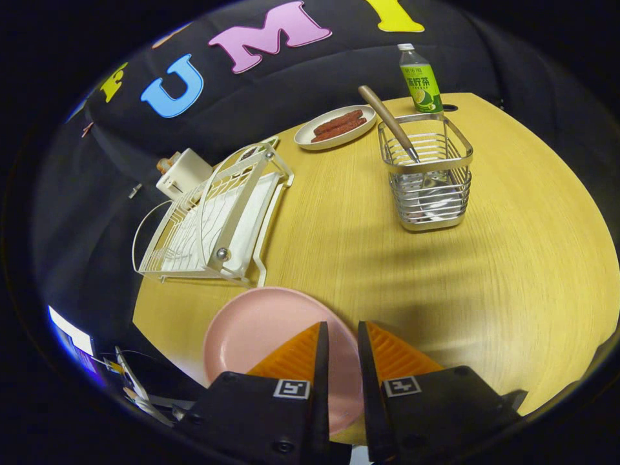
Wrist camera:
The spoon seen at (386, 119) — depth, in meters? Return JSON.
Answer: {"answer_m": 0.18}
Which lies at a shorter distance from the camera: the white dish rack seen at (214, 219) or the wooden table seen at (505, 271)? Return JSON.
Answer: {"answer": "wooden table"}
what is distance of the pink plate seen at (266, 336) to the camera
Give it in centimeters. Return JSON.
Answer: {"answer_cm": 22}
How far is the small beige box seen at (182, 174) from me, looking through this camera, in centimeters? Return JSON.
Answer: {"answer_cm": 54}
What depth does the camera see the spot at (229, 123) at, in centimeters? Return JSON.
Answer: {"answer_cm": 66}
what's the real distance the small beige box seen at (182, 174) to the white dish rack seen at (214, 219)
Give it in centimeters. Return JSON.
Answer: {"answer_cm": 25}
